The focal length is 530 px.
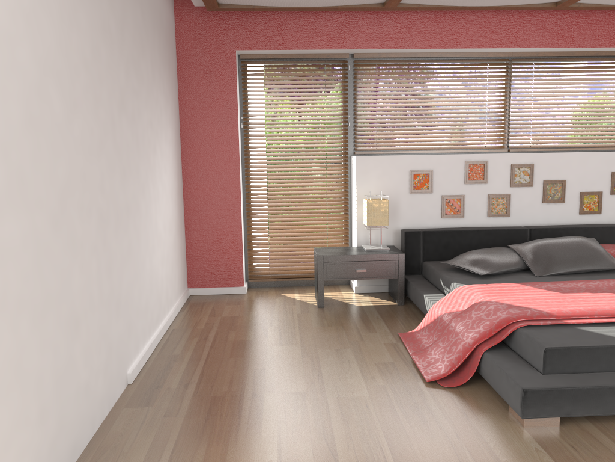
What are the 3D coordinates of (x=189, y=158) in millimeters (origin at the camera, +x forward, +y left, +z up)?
(4593, 1018, 624)

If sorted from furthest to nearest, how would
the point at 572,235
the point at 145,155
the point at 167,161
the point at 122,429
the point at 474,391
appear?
the point at 572,235 > the point at 167,161 > the point at 145,155 > the point at 474,391 > the point at 122,429

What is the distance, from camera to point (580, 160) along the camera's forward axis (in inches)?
184

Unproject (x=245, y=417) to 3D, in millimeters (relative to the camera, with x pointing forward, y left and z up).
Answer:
(2478, 286, -868)

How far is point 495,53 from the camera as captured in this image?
476 cm

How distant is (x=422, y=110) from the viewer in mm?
4877

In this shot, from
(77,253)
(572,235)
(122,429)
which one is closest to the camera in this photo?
(77,253)

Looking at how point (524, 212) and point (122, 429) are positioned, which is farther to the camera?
point (524, 212)

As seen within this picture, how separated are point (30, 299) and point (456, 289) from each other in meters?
2.61

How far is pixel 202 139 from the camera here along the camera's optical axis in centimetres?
458

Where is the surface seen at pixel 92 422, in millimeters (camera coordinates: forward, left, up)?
(2335, 941, -839)

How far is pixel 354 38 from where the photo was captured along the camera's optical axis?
4529 millimetres

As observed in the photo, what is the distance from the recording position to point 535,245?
406 cm

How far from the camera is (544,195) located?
4689 millimetres

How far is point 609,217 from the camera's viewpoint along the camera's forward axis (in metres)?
4.75

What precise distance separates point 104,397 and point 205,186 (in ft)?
7.98

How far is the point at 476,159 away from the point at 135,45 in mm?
2923

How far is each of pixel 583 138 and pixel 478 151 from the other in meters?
0.99

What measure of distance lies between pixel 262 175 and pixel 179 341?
1.83 meters

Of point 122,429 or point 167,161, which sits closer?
point 122,429

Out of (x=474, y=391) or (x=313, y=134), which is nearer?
(x=474, y=391)

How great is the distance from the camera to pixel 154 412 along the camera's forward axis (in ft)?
8.36

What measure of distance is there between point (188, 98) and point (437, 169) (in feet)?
7.29
